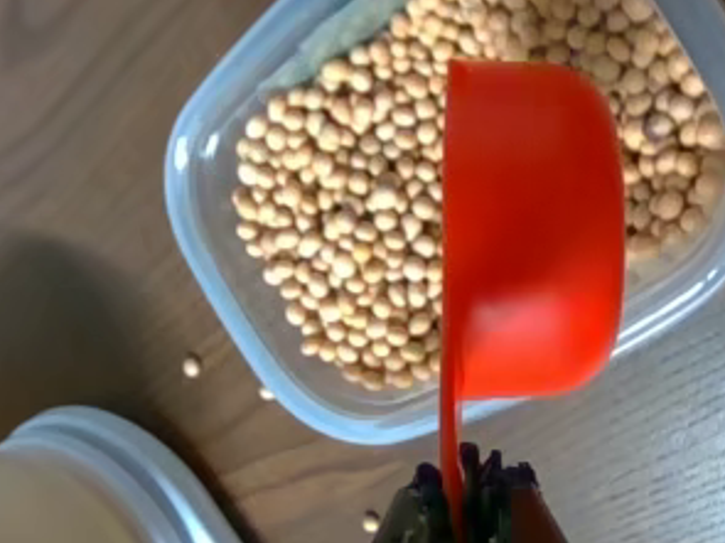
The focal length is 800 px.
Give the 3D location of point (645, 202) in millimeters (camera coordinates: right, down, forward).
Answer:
(73, -18, 200)

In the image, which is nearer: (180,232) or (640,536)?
(180,232)

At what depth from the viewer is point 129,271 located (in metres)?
0.37

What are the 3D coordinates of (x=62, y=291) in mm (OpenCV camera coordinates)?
(-142, 9, 399)

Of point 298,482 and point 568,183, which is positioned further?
point 298,482

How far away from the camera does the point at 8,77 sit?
375 mm

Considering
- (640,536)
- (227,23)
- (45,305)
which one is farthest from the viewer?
(45,305)

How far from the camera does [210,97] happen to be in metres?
0.23

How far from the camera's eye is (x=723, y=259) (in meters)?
0.17

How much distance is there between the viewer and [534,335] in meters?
0.11

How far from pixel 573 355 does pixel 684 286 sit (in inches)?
3.01

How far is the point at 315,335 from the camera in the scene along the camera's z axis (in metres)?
0.25

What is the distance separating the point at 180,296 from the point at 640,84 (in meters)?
0.23

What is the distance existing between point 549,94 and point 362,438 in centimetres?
13.6

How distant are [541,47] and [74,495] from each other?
10.42 inches

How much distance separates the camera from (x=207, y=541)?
36.5cm

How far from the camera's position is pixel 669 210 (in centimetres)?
19.1

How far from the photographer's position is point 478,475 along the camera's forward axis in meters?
0.09

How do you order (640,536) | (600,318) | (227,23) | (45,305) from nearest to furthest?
(600,318) < (640,536) < (227,23) < (45,305)

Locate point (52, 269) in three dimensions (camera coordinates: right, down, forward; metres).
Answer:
(-0.146, -0.001, 0.398)

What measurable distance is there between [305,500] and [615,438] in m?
0.15

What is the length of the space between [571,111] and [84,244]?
1.001ft

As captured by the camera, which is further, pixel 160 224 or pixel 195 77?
pixel 160 224
